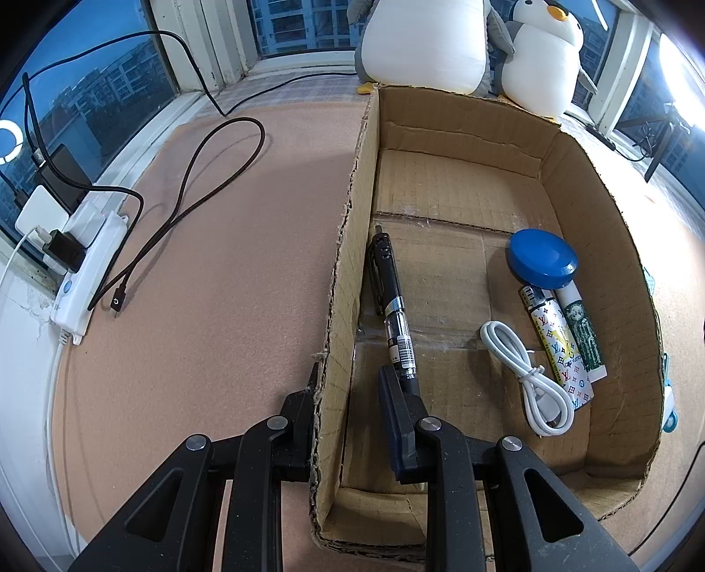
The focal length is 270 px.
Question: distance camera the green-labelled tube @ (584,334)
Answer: ~12.0 centimeters.

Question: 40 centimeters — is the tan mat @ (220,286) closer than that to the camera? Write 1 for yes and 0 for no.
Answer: 1

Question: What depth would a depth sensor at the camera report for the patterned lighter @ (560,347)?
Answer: ~12.1 centimeters.

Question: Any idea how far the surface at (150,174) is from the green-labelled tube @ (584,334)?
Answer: ~43.6 centimeters.

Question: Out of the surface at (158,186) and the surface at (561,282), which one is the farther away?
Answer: The surface at (158,186).

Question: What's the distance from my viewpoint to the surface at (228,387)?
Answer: ~13.8 centimeters.

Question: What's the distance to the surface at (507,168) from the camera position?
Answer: ~19.4 centimeters.

